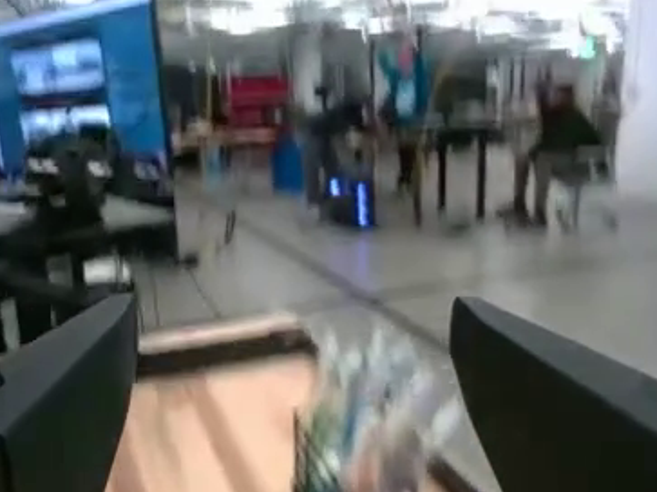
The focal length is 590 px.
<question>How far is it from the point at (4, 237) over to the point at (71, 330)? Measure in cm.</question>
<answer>Approximately 99.0 centimeters.</answer>
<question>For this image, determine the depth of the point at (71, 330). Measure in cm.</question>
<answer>Approximately 8.5 centimeters.</answer>
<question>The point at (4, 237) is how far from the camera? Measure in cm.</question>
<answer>Approximately 93.2 centimeters.</answer>
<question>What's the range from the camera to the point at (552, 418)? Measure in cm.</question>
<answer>Approximately 8.2 centimeters.</answer>
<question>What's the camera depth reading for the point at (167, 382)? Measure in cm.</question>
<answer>Approximately 91.4 centimeters.</answer>
